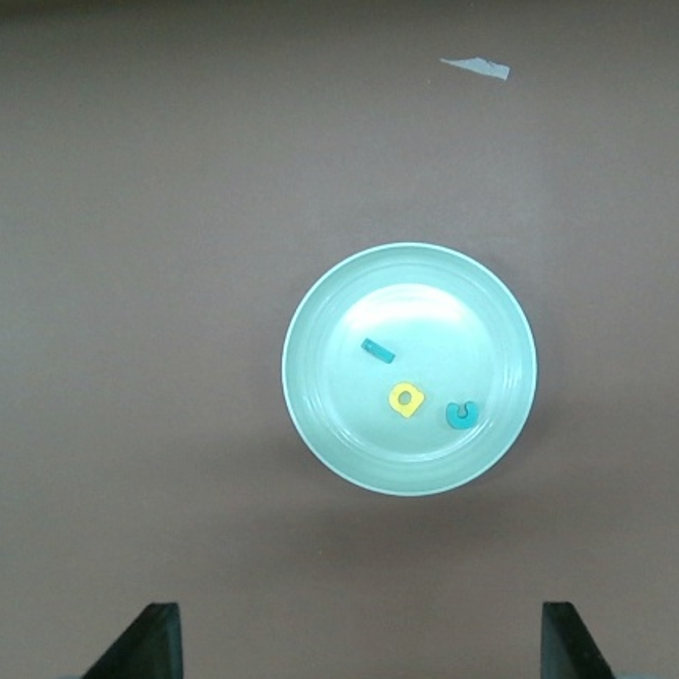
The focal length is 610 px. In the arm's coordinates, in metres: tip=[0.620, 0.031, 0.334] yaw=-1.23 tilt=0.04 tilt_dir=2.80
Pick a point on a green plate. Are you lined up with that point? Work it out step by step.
Green plate: pixel (408, 331)
Spot straight below the gripper: (400, 413)
Offset right in the image: about 0.008 m
Offset up in the image: about 0.066 m
Image right, in the arm's axes = (cos(yaw), sin(yaw)) = (cos(-1.23), sin(-1.23)) = (0.334, -0.942)
Image up, in the arm's axes = (-sin(yaw), cos(yaw)) = (0.942, 0.334)
Move = offset right * image right + offset up * image up = 0.008 * (0.334, -0.942) + 0.066 * (0.942, 0.334) = (0.065, 0.015) m
New position = tip + move = (0.620, 0.031) + (0.065, 0.015) = (0.685, 0.046) m
Distance to move = sqrt(0.065^2 + 0.015^2) = 0.067 m
Lined up (within 0.02 m)? 0.067 >= 0.02, so no
